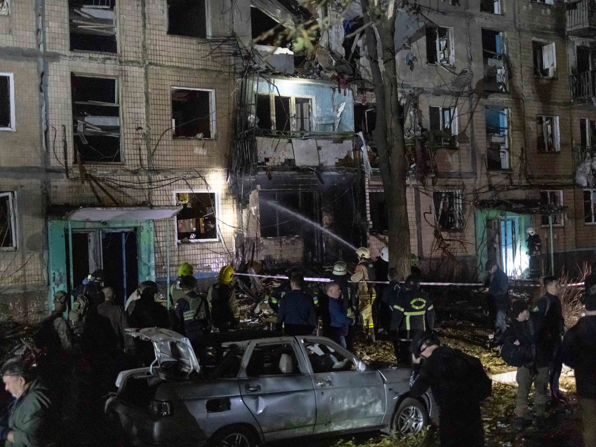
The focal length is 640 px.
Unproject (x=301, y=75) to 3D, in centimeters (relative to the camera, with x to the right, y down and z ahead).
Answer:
(12, -443, 1928)

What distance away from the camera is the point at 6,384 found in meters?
4.95

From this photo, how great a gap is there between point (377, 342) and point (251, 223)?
6.90 m

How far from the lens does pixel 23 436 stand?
477 cm

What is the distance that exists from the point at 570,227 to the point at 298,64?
13.0 m

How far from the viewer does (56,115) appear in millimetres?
16447

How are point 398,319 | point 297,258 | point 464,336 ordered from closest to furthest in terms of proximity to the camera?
point 398,319
point 464,336
point 297,258

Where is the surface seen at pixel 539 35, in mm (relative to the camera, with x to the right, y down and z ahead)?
(9483, -7353, 24997)

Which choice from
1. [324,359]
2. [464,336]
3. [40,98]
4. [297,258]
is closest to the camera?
[324,359]

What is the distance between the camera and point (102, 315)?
28.2 feet

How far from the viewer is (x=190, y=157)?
59.3ft

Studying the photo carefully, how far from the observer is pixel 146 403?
6.59m

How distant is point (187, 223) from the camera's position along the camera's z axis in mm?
18187

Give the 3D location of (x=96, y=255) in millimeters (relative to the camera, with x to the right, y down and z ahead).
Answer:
(-5359, 856, 17214)

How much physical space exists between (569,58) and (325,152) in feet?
42.5

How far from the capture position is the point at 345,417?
7315 mm

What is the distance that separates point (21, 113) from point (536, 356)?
1342 centimetres

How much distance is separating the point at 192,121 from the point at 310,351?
12.2 m

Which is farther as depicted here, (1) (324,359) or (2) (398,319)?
(2) (398,319)

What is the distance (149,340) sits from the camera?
23.3 feet

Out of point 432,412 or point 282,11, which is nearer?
point 432,412

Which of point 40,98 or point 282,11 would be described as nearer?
point 40,98

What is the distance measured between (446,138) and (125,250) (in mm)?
11441
